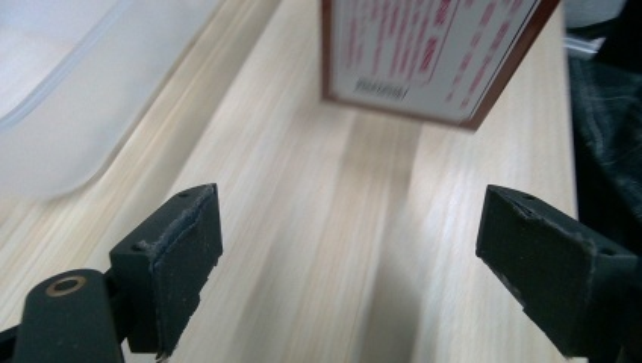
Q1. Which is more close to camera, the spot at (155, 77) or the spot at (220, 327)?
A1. the spot at (220, 327)

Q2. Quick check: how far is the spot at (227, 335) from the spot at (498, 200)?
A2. ~0.100 metres

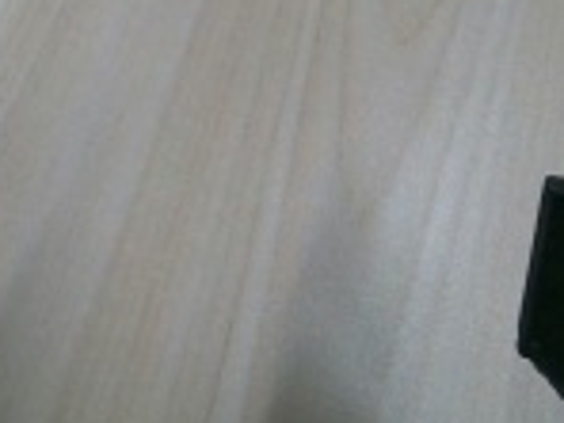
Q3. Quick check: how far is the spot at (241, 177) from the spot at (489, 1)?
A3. ~0.068 metres

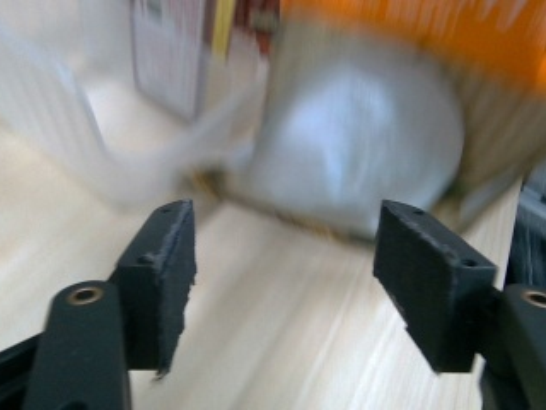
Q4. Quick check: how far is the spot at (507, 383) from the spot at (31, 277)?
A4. ~0.192 metres

